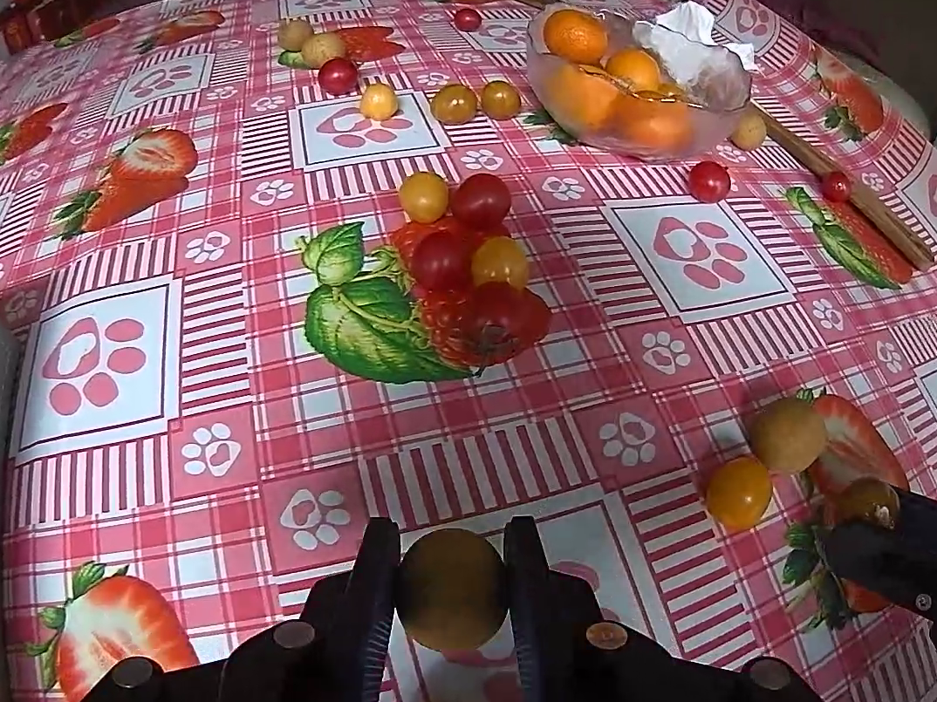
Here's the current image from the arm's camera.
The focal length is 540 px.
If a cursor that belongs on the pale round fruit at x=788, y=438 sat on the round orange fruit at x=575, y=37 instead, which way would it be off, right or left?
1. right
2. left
2.
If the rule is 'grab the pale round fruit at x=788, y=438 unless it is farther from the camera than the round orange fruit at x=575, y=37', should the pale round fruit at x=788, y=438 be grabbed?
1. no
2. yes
2.
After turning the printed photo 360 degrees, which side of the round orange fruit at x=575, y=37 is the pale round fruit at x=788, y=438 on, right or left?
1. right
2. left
1.
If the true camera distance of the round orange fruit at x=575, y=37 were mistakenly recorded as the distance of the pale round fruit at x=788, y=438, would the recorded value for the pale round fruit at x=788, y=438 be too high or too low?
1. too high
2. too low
1.
